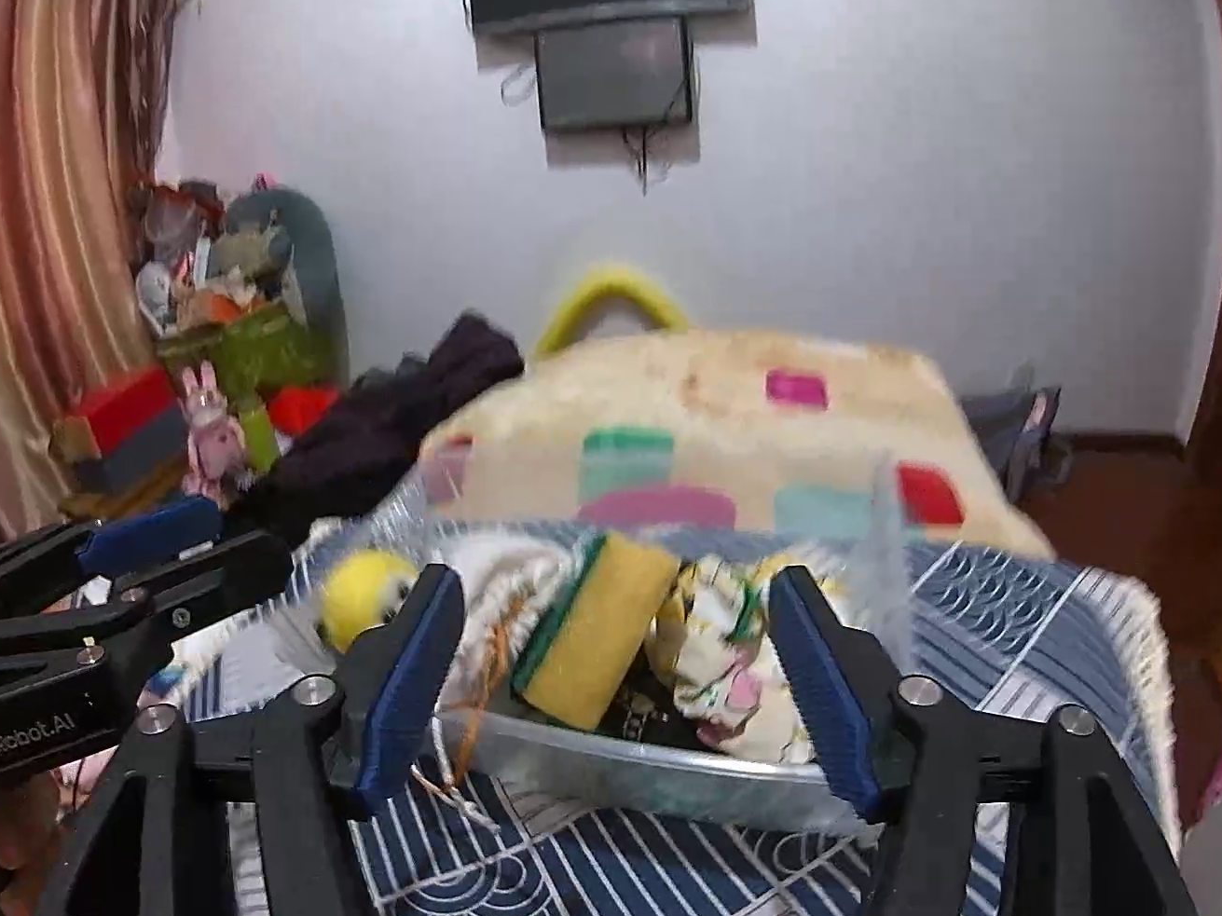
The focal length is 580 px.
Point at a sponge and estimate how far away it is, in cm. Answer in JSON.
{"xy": [597, 630], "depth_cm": 18.2}
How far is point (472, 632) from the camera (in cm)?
22.2
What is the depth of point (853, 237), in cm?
140.3
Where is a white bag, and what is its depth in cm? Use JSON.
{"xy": [503, 574], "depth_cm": 24.9}
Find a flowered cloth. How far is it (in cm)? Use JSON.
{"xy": [727, 658], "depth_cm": 18.3}
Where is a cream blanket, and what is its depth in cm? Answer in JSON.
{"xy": [704, 397], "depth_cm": 74.5}
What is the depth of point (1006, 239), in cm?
129.8
